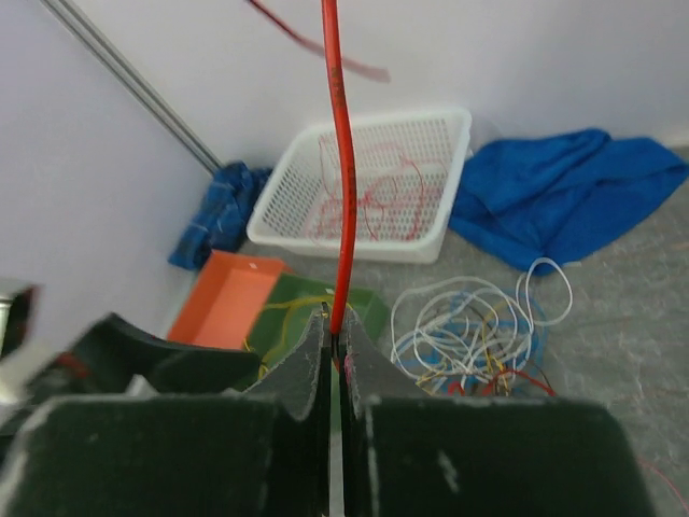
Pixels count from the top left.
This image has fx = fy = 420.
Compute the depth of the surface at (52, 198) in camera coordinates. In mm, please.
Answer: 721 mm
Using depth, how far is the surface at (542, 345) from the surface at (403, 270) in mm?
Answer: 229 mm
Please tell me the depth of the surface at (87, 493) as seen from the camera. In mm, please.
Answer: 29 mm
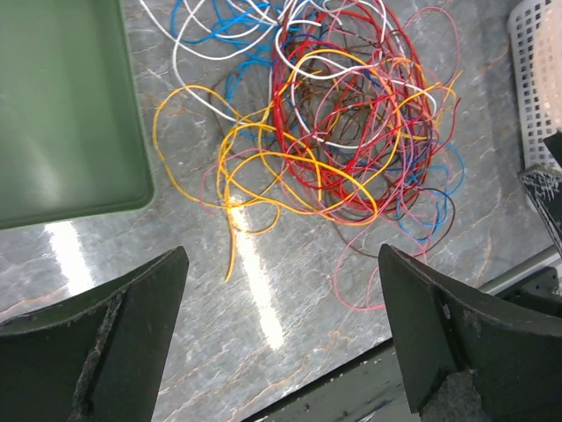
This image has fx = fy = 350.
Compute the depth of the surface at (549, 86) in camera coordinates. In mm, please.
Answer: 411 mm
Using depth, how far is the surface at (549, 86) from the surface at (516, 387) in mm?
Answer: 481 mm
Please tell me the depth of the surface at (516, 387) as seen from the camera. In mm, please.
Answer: 62 mm
